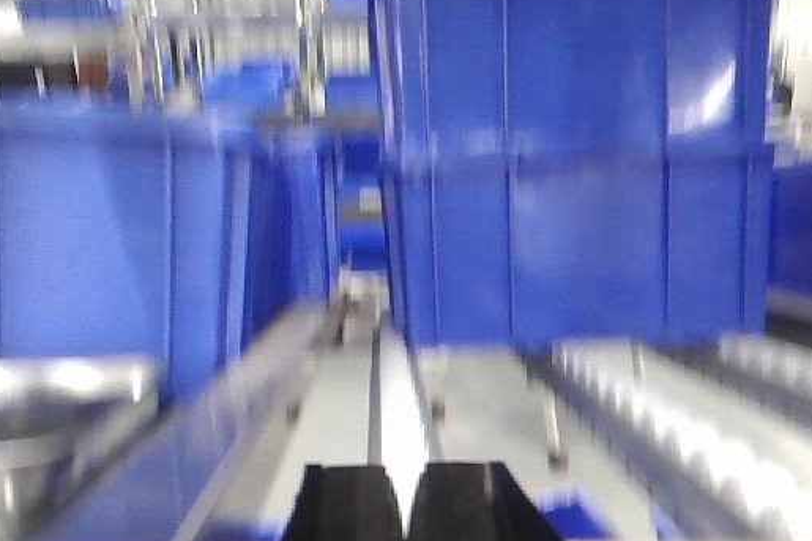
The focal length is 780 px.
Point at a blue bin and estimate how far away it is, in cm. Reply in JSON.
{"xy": [577, 160], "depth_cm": 65.0}
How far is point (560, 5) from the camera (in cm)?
63.7
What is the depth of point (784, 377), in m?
0.614
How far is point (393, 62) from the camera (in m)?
0.666
